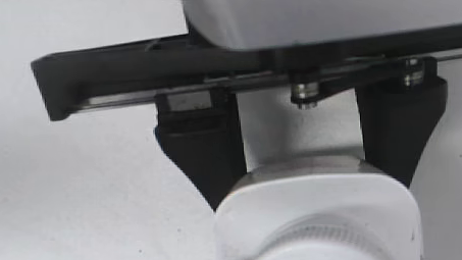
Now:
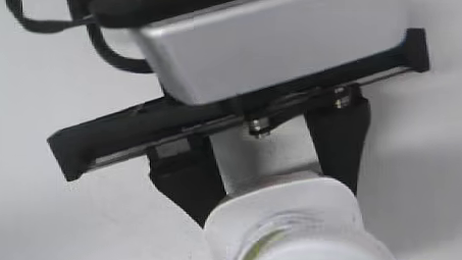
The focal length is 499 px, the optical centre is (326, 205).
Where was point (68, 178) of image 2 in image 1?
[53, 117]
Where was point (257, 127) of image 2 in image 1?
[302, 94]
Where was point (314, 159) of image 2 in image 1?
[356, 144]
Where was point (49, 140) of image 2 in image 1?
[34, 64]
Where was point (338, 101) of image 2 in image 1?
[407, 76]
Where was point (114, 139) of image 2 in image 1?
[117, 76]
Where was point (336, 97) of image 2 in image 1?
[406, 71]
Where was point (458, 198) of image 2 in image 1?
out of view
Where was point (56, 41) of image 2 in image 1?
out of view
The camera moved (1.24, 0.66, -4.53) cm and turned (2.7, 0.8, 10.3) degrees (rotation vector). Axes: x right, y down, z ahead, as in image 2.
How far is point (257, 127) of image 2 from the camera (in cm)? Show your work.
Match in image 1: (302, 94)
Lens distortion: small
With the camera's turn undone = (302, 94) rotated by (-2.7, -0.8, -10.3) degrees = (278, 125)
Disparity in x = 278 − 257 = 21 px
Pixels from centre = 278 − 326 = -48 px
Depth = (focal length × move right − pixels from centre × move ahead) / disparity = (499 × 1.24 − (-48) × (-4.53)) / 21 = (618.76 − 217.44) / 21 = 401.32 / 21 = 19.1 cm
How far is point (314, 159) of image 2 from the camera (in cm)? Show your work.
Match in image 1: (356, 144)
Lens distortion: small
With the camera's turn undone = (356, 144) rotated by (-2.7, -0.8, -10.3) degrees = (340, 164)
Disparity in x = 340 − 314 = 26 px
Pixels from centre = 340 − 326 = 14 px
Depth = (focal length × move right − pixels from centre × move ahead) / disparity = (499 × 1.24 − 14 × (-4.53)) / 26 = (618.76 − (-63.42)) / 26 = 682.18 / 26 = 26.2 cm
